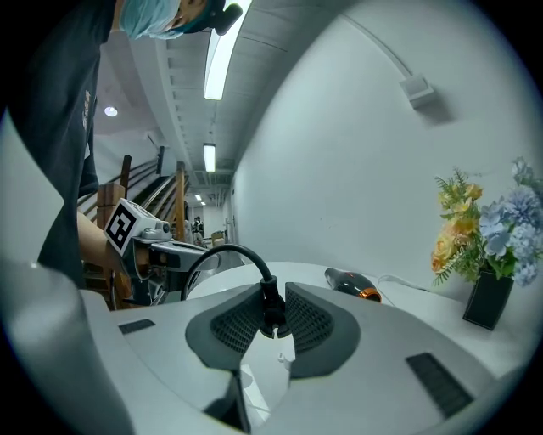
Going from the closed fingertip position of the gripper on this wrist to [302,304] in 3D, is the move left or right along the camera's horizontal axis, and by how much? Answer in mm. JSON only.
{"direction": "right", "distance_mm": 28}

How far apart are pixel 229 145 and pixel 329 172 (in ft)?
9.71

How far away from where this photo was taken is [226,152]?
303.3cm

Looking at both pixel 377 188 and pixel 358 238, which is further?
pixel 358 238

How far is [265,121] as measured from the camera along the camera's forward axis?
1.31 m

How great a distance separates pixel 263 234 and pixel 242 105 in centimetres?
204.1

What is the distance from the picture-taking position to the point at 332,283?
352 mm

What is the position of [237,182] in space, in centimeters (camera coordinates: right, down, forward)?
(-85.6, -86.7, 297.4)

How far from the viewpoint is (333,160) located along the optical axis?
0.56 meters

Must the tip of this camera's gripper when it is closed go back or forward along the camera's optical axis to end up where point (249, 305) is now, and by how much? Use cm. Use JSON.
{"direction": "back", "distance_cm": 2.3}

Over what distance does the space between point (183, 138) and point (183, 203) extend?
4.736ft

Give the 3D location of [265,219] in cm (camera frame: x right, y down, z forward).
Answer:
(-8.2, 1.6, 140.4)

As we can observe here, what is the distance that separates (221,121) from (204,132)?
0.47m

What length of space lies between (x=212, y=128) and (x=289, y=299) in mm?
2966

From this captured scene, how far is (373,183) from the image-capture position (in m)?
0.39

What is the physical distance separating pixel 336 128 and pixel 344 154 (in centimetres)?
14.6

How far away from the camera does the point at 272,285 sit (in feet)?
0.34

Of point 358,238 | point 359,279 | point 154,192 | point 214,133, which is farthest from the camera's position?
point 214,133

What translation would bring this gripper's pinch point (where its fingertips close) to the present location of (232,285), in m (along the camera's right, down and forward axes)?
(-0.157, 0.213, 0.356)

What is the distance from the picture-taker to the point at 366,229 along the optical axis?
0.43 m

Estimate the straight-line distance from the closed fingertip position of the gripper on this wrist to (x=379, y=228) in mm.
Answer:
473

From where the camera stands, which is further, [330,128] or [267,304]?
[330,128]

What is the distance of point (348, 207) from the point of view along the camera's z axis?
1.648ft

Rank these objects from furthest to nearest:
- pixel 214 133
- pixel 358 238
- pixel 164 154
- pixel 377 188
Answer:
pixel 164 154
pixel 214 133
pixel 358 238
pixel 377 188

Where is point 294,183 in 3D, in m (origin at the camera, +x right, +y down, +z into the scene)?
(0.149, -0.238, 0.867)

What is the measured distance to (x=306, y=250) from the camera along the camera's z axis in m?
0.77

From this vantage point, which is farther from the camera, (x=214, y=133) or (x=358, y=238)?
(x=214, y=133)
